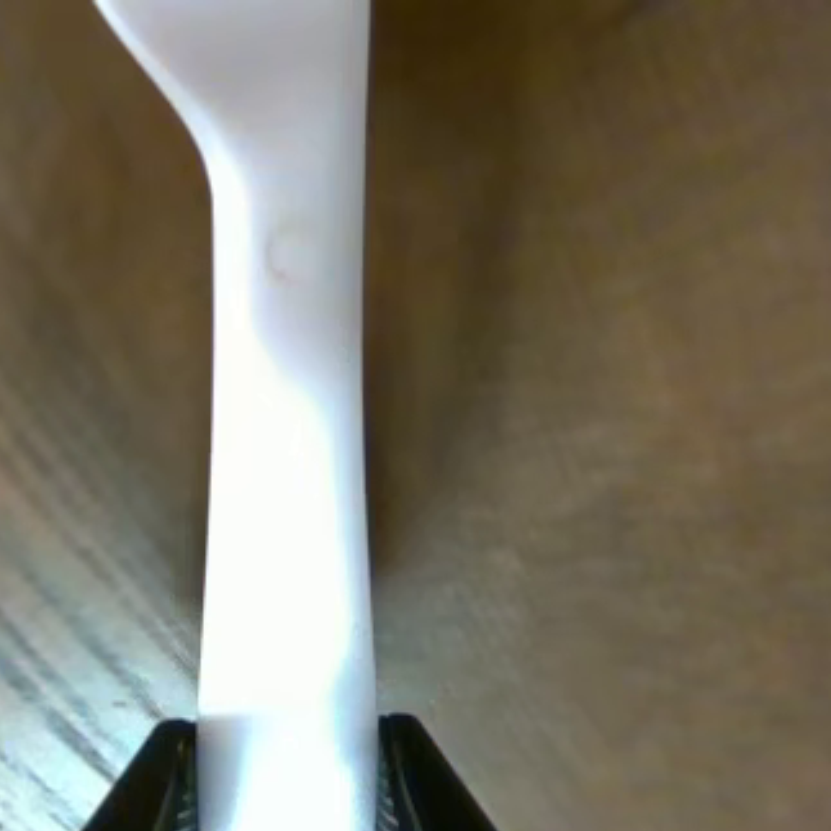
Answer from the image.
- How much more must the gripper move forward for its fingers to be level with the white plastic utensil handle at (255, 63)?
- approximately 15 mm
